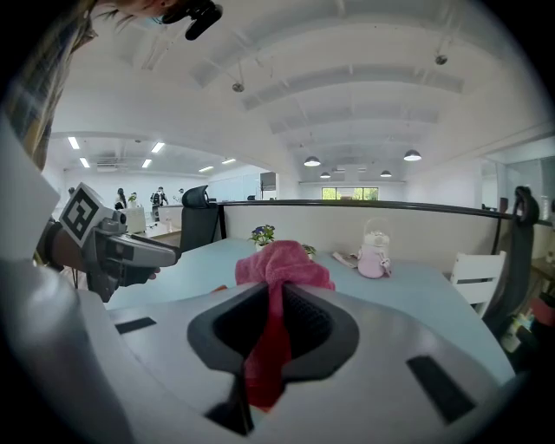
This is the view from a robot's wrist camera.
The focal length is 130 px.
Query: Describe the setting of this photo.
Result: It is a bright, open office-like room with white walls and a pale blue table.
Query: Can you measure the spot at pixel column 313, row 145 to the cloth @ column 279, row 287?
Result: ~5.5 meters
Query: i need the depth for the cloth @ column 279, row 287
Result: ~0.1 meters
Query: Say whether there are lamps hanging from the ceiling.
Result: Yes, there are lamps hanging from the ceiling.
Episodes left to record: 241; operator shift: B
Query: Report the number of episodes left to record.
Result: There are 241 episodes left to record.
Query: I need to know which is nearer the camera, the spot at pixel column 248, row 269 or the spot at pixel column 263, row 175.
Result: the spot at pixel column 248, row 269
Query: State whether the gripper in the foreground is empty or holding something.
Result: Holding something
